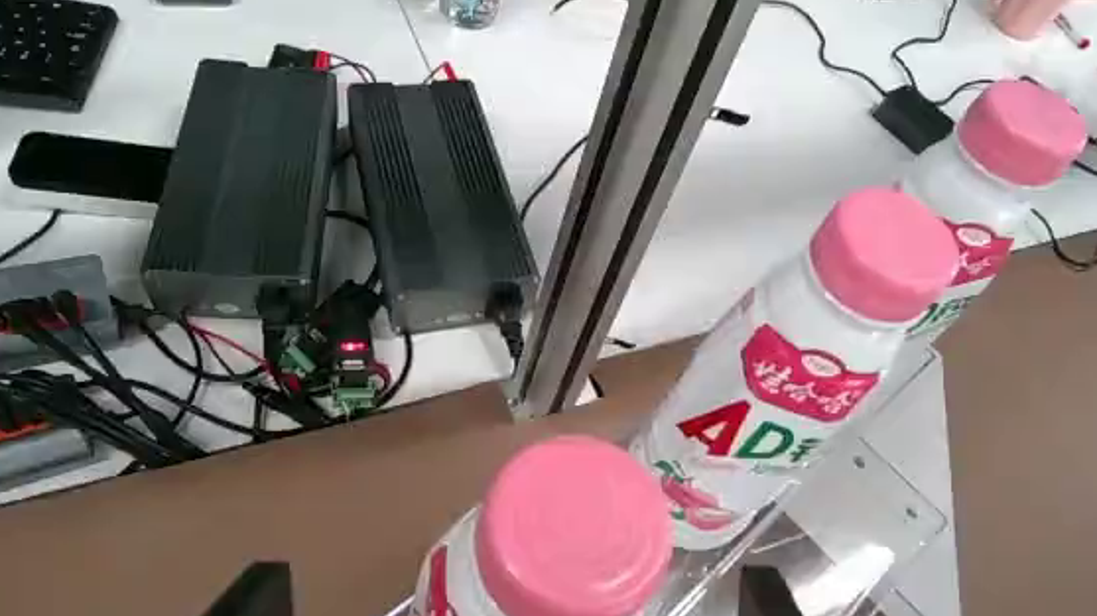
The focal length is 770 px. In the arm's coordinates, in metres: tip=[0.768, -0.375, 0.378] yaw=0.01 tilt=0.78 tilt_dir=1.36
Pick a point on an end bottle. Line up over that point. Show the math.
End bottle: pixel (540, 613)
Going straight down, the gripper lands at: (520, 577)
Offset right in the image ≈ 0.004 m
Offset up in the image ≈ -0.008 m
Image right, in the arm's axes = (cos(yaw), sin(yaw)) = (cos(0.01), sin(0.01)) = (1.000, 0.010)
Image up, in the arm's axes = (-sin(yaw), cos(yaw)) = (-0.010, 1.000)
Move = offset right × image right + offset up × image up = 0.004 × (1.000, 0.010) + (-0.008) × (-0.010, 1.000) = (0.004, -0.008) m
New position = tip + move = (0.768, -0.375) + (0.004, -0.008) = (0.772, -0.383) m
Distance to move = √(0.004² + (-0.008)²) = 0.009 m
Lined up to begin with (within 0.02 m)? 0.009 < 0.02, so yes
